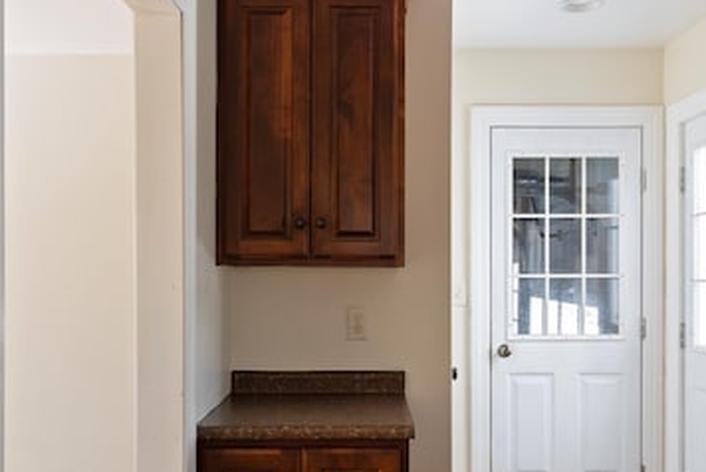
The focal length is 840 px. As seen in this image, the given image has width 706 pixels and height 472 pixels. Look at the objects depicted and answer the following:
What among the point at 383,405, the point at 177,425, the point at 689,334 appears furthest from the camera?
the point at 689,334

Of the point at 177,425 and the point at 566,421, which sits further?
the point at 566,421

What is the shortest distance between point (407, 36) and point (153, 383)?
5.23 ft

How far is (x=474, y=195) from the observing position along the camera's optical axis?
4246 millimetres

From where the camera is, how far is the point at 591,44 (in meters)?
4.19

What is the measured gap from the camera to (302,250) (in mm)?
2774

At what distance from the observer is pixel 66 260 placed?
4348 millimetres

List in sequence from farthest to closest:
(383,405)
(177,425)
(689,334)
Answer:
(689,334) > (383,405) > (177,425)

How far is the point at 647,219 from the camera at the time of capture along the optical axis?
4.22 metres

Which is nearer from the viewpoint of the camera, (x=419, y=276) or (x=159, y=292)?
(x=159, y=292)

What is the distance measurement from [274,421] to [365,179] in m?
0.85

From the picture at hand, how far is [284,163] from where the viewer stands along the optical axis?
9.15ft

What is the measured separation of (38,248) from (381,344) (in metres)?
2.18

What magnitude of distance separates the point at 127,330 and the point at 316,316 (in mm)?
1668

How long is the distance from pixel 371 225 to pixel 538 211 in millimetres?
1745

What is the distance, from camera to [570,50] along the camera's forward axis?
4269 millimetres

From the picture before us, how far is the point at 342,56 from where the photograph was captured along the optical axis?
281 centimetres

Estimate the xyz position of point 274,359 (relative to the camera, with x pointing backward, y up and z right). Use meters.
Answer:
(-3.02, -0.45, -0.28)

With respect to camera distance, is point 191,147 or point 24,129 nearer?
point 191,147

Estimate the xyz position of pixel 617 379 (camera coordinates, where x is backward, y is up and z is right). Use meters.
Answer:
(-4.21, -0.73, 1.34)

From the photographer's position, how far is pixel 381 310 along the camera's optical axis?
120 inches

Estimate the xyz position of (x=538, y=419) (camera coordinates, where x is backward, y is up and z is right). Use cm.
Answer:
(-420, -93, 94)

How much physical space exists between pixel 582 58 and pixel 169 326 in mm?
2830
